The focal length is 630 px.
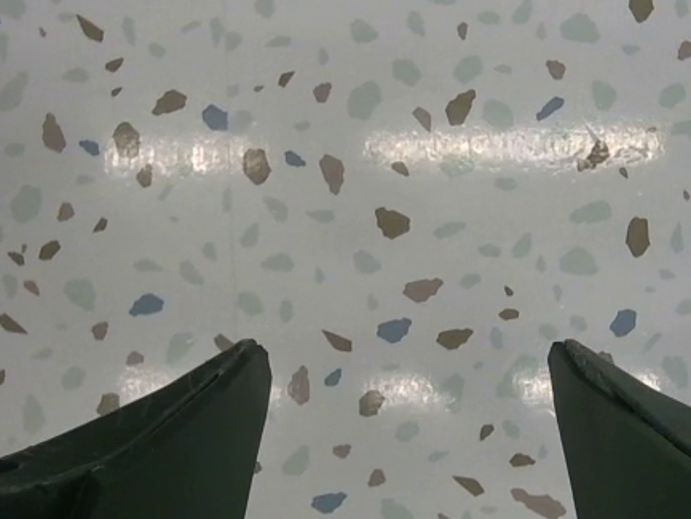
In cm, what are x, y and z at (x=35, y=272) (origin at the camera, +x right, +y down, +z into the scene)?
(-16.8, 0.7, 36.1)

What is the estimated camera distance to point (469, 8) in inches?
12.57

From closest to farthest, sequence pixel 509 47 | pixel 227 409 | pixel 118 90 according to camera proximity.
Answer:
pixel 227 409 < pixel 509 47 < pixel 118 90

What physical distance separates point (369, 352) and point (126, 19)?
0.217 meters

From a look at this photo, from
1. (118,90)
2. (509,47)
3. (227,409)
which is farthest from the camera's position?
(118,90)

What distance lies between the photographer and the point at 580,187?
316mm

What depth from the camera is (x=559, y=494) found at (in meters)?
0.325

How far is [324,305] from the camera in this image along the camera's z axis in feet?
1.111

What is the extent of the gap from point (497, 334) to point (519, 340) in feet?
0.041

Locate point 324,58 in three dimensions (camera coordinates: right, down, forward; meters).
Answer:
(-0.010, -0.104, 0.332)

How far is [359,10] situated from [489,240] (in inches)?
5.36

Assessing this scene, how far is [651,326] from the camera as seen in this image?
31.4cm

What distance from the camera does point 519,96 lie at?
12.52 inches

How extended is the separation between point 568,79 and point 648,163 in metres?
0.060

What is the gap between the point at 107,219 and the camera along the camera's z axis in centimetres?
35.4

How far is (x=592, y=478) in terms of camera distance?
112mm

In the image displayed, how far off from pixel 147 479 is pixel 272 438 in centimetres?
27.1

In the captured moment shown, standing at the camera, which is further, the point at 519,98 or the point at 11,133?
the point at 11,133

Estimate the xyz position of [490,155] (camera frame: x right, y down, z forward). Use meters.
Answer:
(0.076, -0.054, 0.322)

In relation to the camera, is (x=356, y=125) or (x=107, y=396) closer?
(x=356, y=125)

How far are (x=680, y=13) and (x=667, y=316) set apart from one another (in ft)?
0.510

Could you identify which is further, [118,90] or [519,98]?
[118,90]

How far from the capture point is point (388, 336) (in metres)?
0.335
